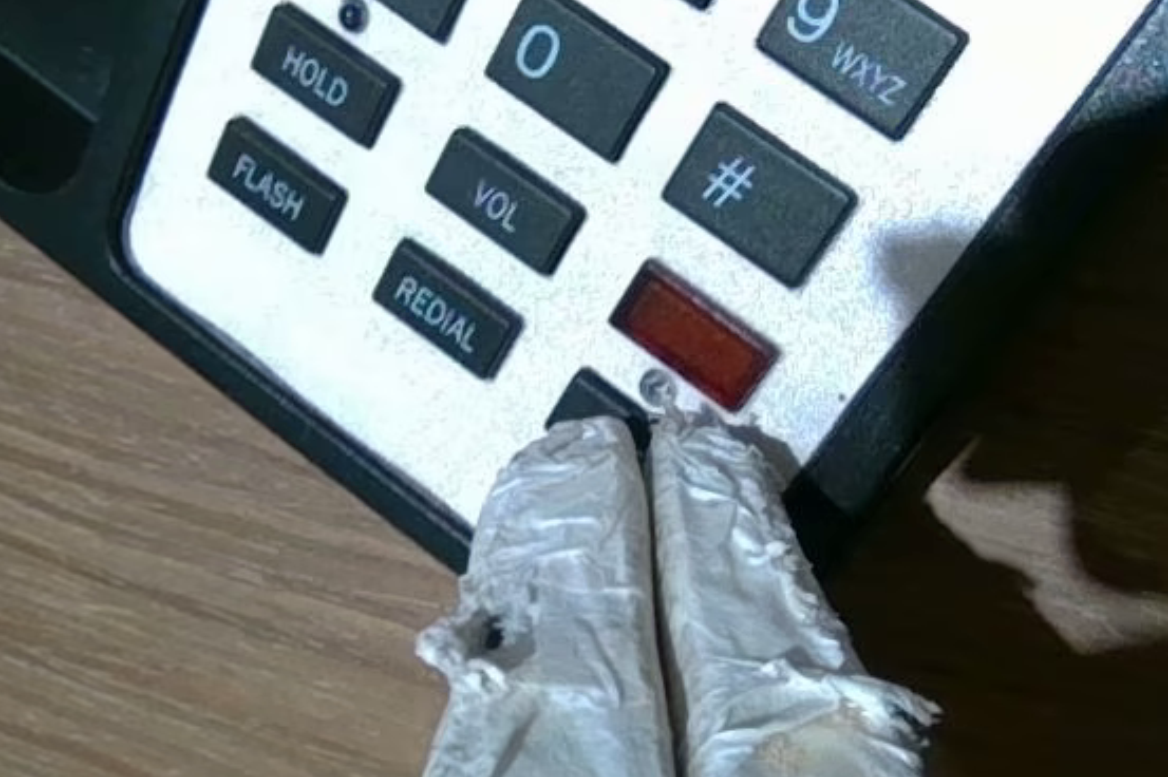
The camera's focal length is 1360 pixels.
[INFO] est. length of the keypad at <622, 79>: 1.4 centimetres
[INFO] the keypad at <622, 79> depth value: 11.2 centimetres
